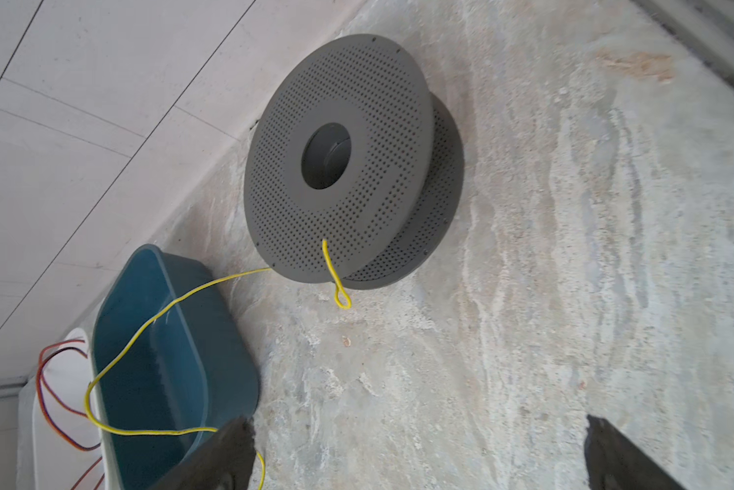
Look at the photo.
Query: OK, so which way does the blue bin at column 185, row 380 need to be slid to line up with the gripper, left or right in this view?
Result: Right.
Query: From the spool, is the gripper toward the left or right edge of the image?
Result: Right.
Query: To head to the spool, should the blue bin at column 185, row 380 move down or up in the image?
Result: Up.
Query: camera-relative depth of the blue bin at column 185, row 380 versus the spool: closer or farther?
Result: Farther.
